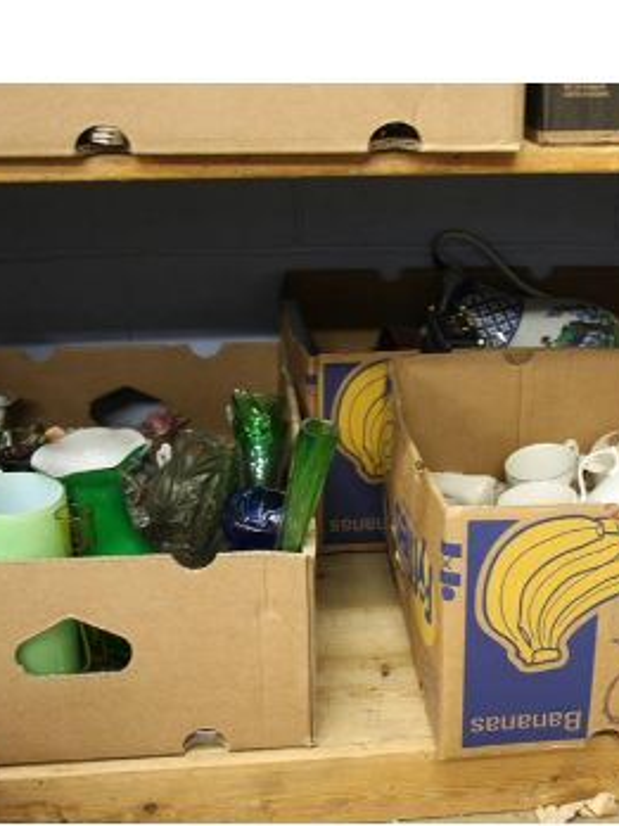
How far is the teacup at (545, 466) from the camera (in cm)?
134.2
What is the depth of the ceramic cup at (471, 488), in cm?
130.6
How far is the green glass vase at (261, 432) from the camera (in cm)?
121.9
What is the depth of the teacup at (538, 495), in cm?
127.8
